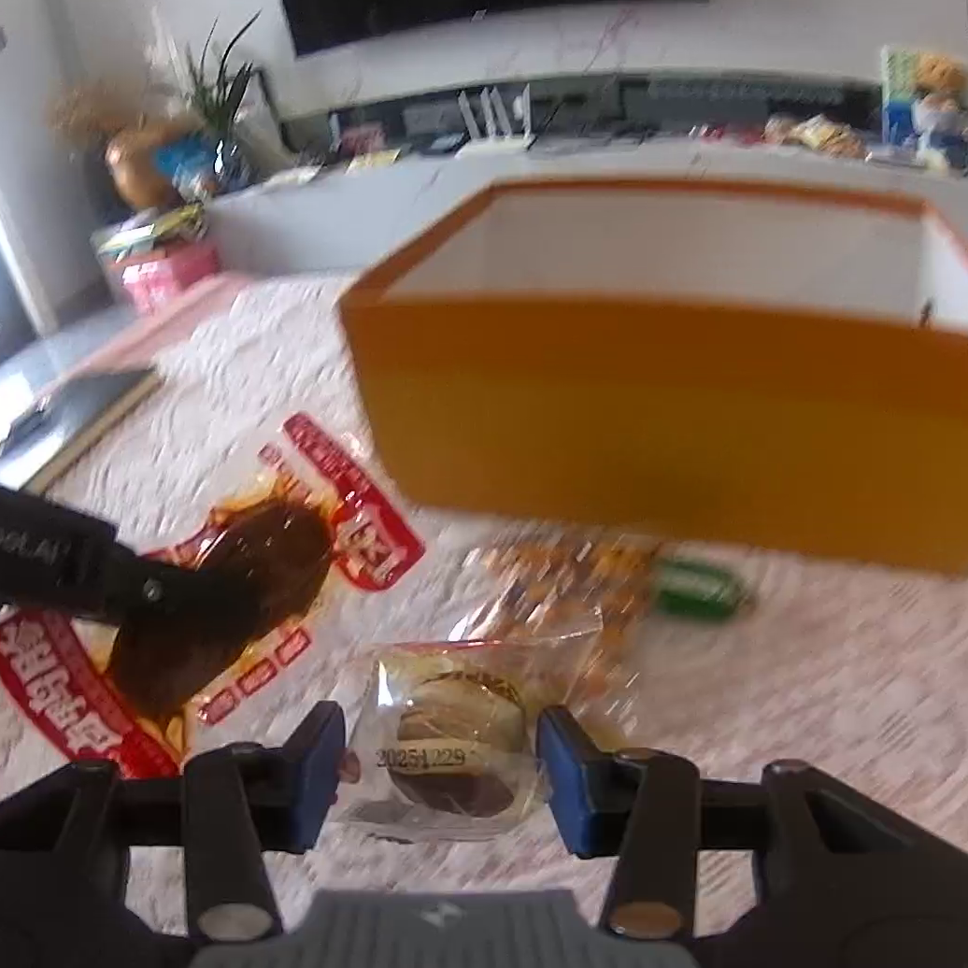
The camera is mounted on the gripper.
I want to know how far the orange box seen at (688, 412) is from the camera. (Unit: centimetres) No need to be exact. Roughly 26 centimetres from the viewpoint.
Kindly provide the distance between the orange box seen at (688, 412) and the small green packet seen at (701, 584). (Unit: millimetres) approx 68 millimetres
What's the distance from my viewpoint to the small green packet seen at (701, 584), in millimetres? The depth is 262 millimetres.
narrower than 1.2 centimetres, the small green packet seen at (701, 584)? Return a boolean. False
